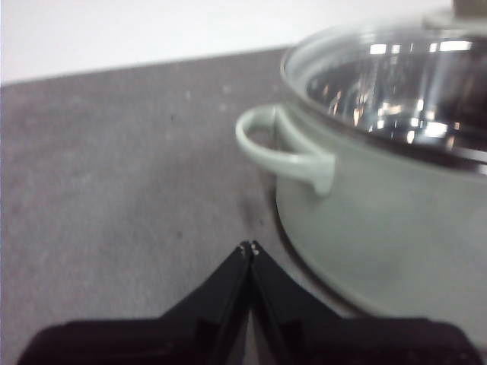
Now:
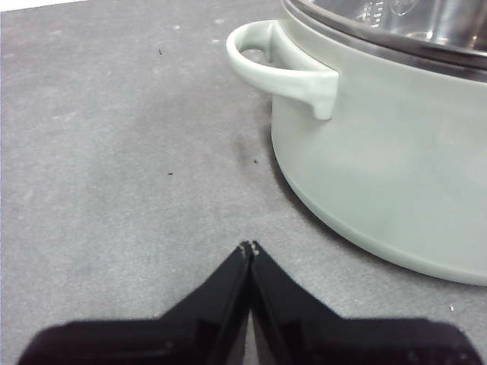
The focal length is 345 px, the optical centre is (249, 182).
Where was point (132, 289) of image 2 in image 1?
hidden
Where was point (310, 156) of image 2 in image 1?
[312, 225]
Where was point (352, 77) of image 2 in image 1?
[347, 161]
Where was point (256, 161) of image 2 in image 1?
[261, 223]
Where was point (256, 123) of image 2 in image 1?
[261, 186]
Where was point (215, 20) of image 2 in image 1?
[223, 87]
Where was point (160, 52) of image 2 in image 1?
[172, 118]
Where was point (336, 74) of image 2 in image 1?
[332, 160]
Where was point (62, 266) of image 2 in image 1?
hidden
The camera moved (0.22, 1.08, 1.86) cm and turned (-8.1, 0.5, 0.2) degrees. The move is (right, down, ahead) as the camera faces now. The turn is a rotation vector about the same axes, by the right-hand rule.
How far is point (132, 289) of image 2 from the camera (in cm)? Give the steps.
Match in image 1: hidden, so can't triangulate
Depth ≈ 21.6 cm
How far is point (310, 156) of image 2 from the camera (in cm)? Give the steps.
Match in image 1: (312, 225)
Lens distortion: small
Without the rotation = (312, 225) rotated by (8.1, -0.5, -0.2) degrees = (308, 176)
Parallax in y = 176 - 156 = 20 px
Pixels from centre = 176 - 182 = -6 px
Depth = (focal length * move down - pixels from centre * move ahead) / parallax = (345 * 1.08 - (-6) * 1.86) / 20 = (372.6 - (-11.16)) / 20 = 383.76 / 20 = 19.2 cm
